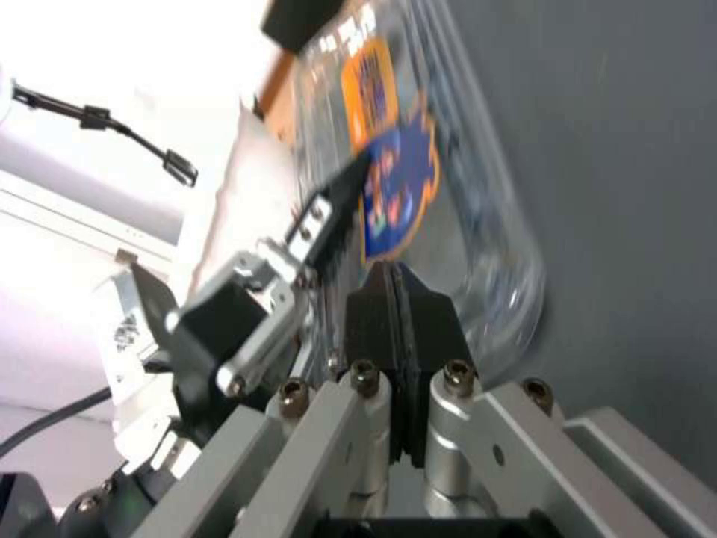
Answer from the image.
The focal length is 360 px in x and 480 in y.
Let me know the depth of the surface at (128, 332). 182 mm
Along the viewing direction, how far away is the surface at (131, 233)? 865 mm
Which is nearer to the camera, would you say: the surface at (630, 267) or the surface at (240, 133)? the surface at (630, 267)
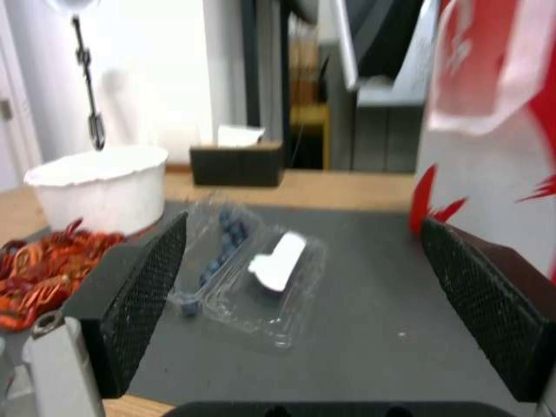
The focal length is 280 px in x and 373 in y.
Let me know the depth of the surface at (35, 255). 403 mm
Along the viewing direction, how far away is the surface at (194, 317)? 322 mm
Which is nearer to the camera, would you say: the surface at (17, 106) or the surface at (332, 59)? the surface at (17, 106)
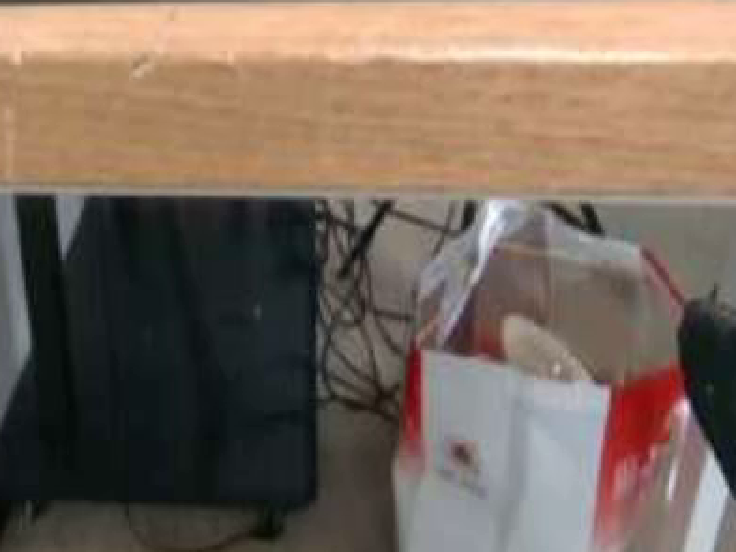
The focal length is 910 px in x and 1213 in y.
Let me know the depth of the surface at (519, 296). 1163 mm
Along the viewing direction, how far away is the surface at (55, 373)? 1211 mm
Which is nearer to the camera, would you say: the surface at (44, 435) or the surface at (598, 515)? the surface at (598, 515)
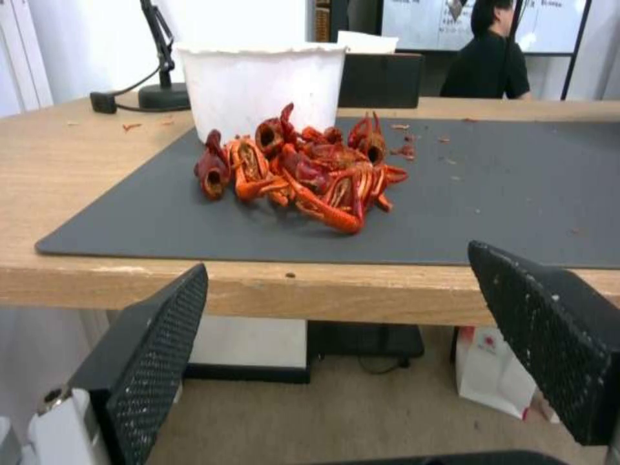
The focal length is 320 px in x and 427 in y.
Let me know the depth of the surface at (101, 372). 70 mm
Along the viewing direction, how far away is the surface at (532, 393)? 995 mm
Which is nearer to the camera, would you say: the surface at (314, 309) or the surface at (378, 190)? the surface at (314, 309)
